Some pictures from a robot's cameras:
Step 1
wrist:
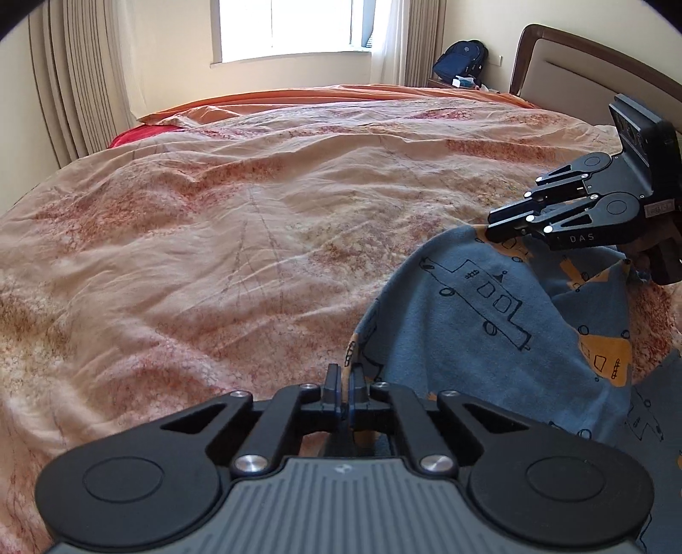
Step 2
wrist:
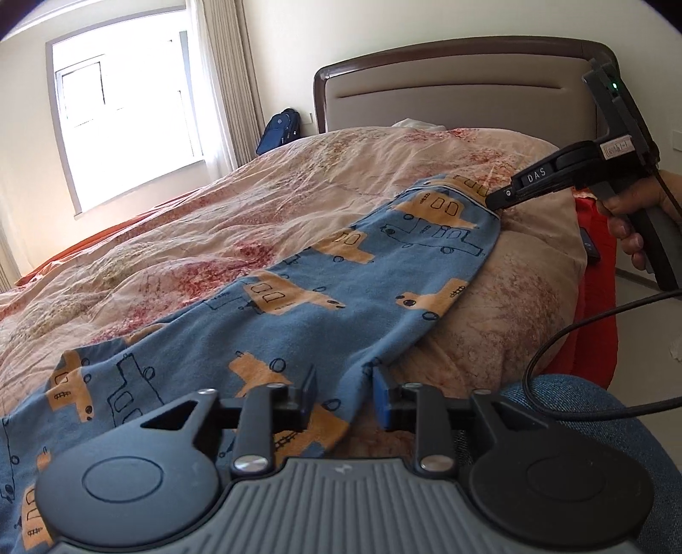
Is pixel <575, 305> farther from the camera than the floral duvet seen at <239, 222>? nope
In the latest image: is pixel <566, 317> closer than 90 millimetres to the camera nope
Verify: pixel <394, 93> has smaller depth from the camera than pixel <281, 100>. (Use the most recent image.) yep
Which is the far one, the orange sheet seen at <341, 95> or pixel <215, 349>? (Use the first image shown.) orange sheet seen at <341, 95>
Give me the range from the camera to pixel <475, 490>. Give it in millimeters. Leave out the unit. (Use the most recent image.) 47
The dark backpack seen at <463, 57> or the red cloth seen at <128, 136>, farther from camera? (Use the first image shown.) dark backpack
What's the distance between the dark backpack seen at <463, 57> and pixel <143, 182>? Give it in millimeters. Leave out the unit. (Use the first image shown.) 2384
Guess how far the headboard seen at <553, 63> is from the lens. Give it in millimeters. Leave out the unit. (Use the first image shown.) 1093
